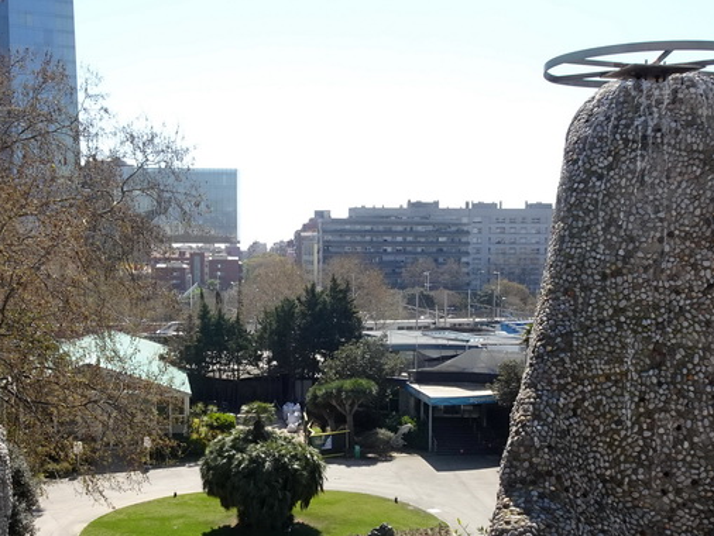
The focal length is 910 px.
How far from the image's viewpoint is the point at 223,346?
4114 centimetres

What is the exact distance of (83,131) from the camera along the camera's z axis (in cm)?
2319

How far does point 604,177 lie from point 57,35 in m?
64.1

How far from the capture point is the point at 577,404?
6.95 m

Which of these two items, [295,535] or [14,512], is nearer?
[14,512]

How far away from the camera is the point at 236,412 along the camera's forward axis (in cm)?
4170

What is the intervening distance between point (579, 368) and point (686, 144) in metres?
1.84

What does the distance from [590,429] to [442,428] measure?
30580 millimetres

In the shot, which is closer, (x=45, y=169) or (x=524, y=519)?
(x=524, y=519)

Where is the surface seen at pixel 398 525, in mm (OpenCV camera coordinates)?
(1163, 7197, 24754)

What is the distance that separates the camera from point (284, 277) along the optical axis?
216 feet

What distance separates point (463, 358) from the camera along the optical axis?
38829 mm

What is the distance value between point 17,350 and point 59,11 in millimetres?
53929

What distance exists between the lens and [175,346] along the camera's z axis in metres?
43.7

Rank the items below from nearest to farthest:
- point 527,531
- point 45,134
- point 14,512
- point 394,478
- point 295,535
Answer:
point 527,531 → point 14,512 → point 45,134 → point 295,535 → point 394,478

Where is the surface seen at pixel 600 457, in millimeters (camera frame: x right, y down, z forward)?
(1842, 1442, 6815)

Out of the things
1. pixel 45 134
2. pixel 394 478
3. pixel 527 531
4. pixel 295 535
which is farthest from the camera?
pixel 394 478

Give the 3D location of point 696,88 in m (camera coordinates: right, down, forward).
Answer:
(2.54, -1.33, 7.10)

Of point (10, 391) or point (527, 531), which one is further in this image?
point (10, 391)

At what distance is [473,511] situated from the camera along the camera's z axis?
26.4m

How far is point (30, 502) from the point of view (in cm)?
1430

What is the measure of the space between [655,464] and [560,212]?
6.99 ft

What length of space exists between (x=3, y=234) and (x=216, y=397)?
25.4m
